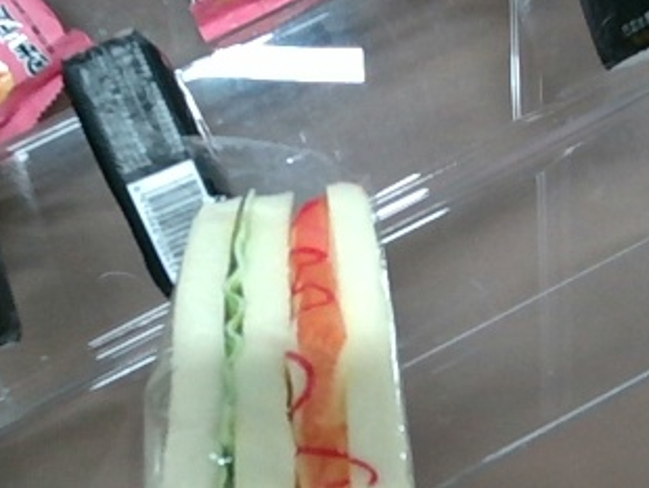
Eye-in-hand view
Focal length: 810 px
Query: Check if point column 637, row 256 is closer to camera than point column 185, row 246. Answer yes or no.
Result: no
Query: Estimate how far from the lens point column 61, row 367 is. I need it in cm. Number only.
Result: 36.6
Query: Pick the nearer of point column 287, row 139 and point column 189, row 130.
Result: point column 189, row 130
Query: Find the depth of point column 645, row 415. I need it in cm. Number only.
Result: 38.7
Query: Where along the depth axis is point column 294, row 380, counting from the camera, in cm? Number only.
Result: 17.6
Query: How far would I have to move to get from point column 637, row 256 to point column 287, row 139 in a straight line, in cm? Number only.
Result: 17.7
